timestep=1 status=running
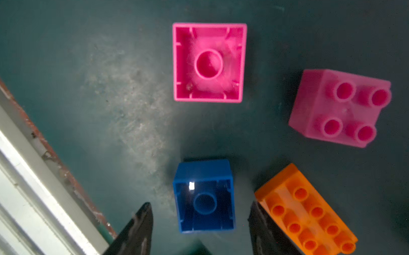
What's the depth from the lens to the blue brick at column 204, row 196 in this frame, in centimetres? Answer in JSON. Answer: {"value_cm": 11.2}
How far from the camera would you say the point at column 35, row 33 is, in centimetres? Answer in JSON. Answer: {"value_cm": 9.1}
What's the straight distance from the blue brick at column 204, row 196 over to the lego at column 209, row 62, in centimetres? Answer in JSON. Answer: {"value_cm": 7.7}
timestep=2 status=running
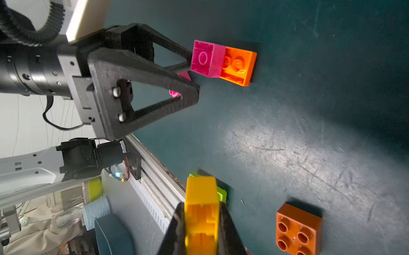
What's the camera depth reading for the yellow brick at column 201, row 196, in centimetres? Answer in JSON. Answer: {"value_cm": 8.1}
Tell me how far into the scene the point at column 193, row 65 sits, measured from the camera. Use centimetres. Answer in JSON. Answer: {"value_cm": 19.6}
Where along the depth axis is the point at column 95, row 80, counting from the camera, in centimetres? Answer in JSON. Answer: {"value_cm": 12.3}
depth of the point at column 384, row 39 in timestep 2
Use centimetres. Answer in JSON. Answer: {"value_cm": 11.2}
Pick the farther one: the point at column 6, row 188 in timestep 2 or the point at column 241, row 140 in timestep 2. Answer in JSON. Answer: {"value": "point at column 6, row 188 in timestep 2"}
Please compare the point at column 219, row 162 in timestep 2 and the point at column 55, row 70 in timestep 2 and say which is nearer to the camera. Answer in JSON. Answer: {"value": "point at column 55, row 70 in timestep 2"}
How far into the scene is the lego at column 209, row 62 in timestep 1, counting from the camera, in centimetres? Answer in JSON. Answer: {"value_cm": 9.4}
